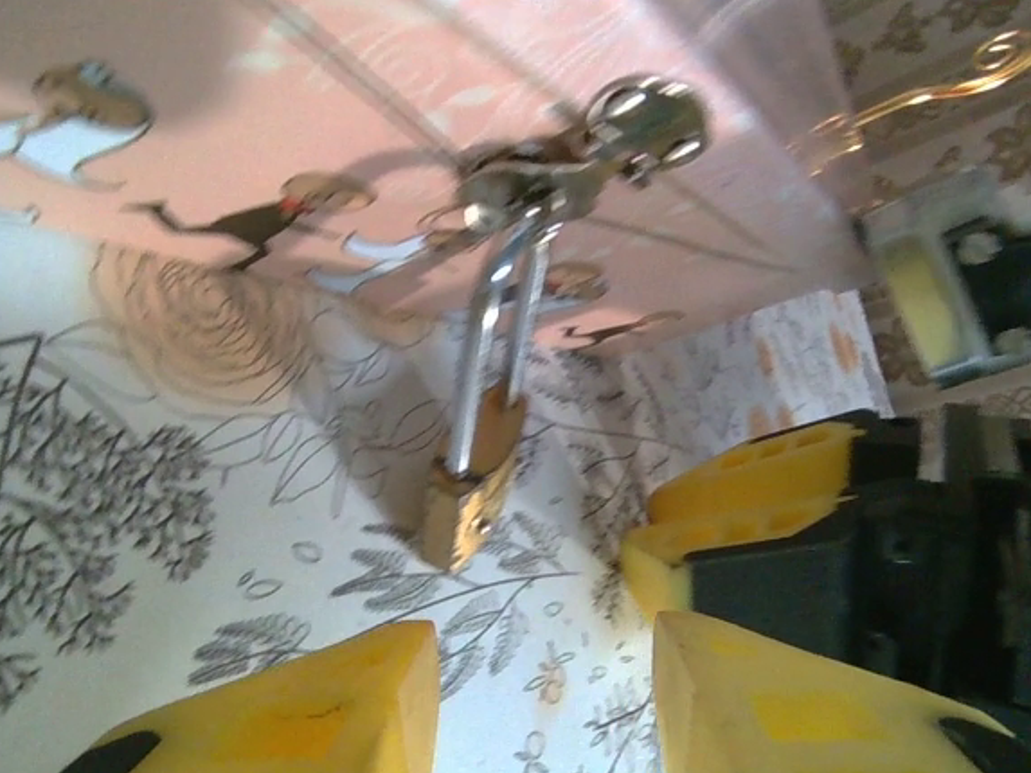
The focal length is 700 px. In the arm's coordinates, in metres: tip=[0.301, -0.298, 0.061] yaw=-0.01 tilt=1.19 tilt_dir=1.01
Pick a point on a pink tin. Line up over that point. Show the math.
Pink tin: pixel (224, 71)
Where the gripper would land: (332, 673)
Gap right in the image: about -0.060 m
Gap up in the image: about 0.051 m
Image right, in the arm's axes = (cos(yaw), sin(yaw)) = (cos(-0.01), sin(-0.01)) = (1.000, -0.010)
Image up, in the arm's axes = (-sin(yaw), cos(yaw)) = (0.010, 1.000)
Move = gap right * image right + gap up * image up = -0.060 * (1.000, -0.010) + 0.051 * (0.010, 1.000) = (-0.059, 0.052) m
New position = tip + move = (0.301, -0.298) + (-0.059, 0.052) = (0.242, -0.246) m
Distance to move = sqrt((-0.059)^2 + 0.052^2) = 0.079 m
Lined up to begin with (within 0.02 m)? 0.079 >= 0.02, so no
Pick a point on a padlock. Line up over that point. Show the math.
Padlock: pixel (459, 498)
Where the gripper would land: (332, 673)
Gap right in the image: about 0.004 m
Gap up in the image: about 0.026 m
Image right, in the arm's axes = (cos(yaw), sin(yaw)) = (cos(-0.01), sin(-0.01)) = (1.000, -0.010)
Image up, in the arm's axes = (-sin(yaw), cos(yaw)) = (0.010, 1.000)
Move = gap right * image right + gap up * image up = 0.004 * (1.000, -0.010) + 0.026 * (0.010, 1.000) = (0.004, 0.026) m
New position = tip + move = (0.301, -0.298) + (0.004, 0.026) = (0.305, -0.272) m
Distance to move = sqrt(0.004^2 + 0.026^2) = 0.026 m
Lined up to begin with (within 0.02 m)? 0.026 >= 0.02, so no
